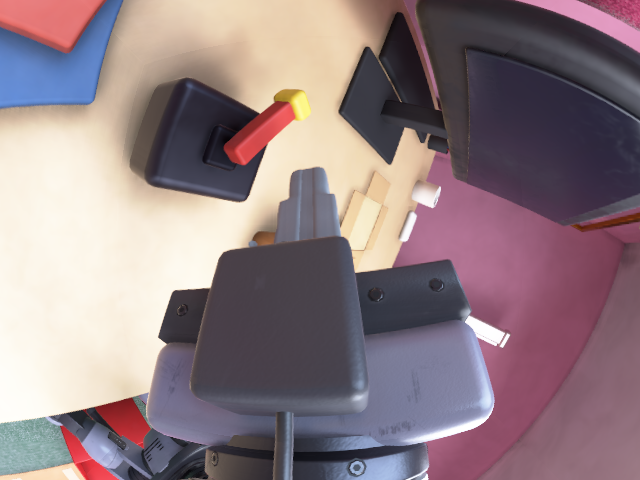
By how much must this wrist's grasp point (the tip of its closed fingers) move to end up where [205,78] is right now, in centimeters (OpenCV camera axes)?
(-10.0, -11.7, 3.6)

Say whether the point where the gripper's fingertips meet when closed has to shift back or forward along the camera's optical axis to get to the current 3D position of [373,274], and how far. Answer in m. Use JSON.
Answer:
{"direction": "back", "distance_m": 0.081}

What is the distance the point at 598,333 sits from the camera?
4.105ft

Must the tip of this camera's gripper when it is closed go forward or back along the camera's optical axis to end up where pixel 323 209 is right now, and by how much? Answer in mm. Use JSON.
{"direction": "back", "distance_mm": 41}

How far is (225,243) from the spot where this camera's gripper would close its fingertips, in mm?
184

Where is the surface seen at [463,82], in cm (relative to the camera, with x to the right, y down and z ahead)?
(16.2, -17.8, 22.4)

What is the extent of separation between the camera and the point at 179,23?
5.57 inches

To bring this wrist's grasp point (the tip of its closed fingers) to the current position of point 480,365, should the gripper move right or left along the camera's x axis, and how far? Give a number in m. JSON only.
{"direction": "right", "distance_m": 0.044}

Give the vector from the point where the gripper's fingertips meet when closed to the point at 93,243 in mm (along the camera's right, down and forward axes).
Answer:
(-190, 35, 9)

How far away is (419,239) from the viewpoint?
92.73 inches

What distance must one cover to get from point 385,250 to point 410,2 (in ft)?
3.04

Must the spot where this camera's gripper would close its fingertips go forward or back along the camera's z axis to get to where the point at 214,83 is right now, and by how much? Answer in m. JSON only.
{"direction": "forward", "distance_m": 0.045}

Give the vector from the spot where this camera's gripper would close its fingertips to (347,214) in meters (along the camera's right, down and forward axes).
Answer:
(0.060, -0.019, 0.362)

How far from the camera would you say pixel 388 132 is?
514 mm

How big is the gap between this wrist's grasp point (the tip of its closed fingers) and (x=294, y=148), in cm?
19.8

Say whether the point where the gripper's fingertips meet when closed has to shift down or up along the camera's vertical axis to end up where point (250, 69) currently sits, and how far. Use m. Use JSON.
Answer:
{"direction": "up", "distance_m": 0.145}

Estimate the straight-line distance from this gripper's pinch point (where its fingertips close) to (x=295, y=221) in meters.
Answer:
0.05

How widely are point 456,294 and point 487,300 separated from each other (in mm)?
2495

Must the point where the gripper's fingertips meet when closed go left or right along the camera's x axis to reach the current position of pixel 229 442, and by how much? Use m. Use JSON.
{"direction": "left", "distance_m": 0.016}

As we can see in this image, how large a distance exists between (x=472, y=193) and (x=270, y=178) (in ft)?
7.69
